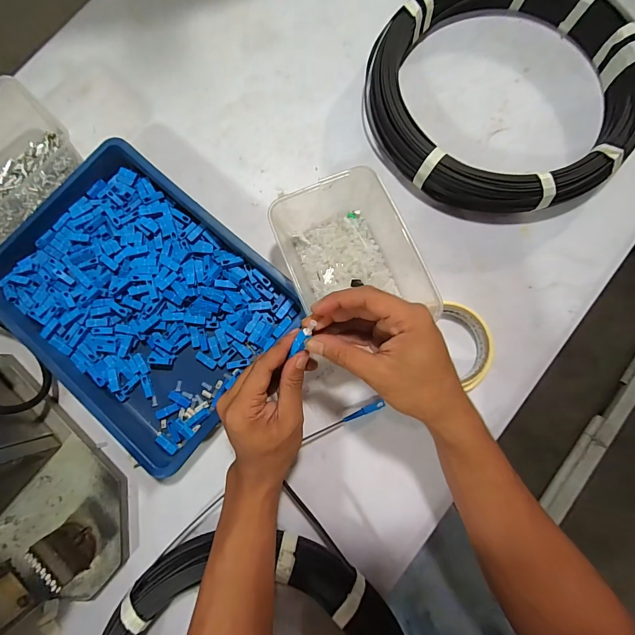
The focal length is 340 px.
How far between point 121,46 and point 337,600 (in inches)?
27.04

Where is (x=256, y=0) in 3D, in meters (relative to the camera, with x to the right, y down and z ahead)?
(-0.083, -0.430, 0.449)

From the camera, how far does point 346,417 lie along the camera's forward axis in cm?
37.2

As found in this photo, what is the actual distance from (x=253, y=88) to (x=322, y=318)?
1.135 ft

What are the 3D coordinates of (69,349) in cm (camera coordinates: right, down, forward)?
(-27.8, 3.5, 37.6)

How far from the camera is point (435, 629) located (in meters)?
0.401

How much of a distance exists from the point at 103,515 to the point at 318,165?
0.456 m

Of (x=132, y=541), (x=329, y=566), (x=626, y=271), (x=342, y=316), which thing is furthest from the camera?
(x=626, y=271)

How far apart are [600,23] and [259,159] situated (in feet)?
1.380

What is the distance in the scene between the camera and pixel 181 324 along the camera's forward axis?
382 mm

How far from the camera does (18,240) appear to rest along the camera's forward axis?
0.377 meters

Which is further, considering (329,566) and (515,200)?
(515,200)

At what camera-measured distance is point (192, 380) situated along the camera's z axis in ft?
1.263

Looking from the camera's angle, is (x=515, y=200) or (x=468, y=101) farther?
(x=468, y=101)

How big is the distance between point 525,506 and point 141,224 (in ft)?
1.494

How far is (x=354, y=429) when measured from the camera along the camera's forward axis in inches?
14.70

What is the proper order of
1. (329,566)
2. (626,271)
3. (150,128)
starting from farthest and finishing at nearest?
(626,271) → (150,128) → (329,566)

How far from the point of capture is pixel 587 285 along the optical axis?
1.282 feet

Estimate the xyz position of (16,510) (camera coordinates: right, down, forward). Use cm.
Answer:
(-31.7, 20.2, 35.7)

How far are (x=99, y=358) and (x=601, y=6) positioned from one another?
69.2 centimetres

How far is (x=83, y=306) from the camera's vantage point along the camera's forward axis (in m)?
0.377

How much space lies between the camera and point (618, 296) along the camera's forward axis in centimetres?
108.4
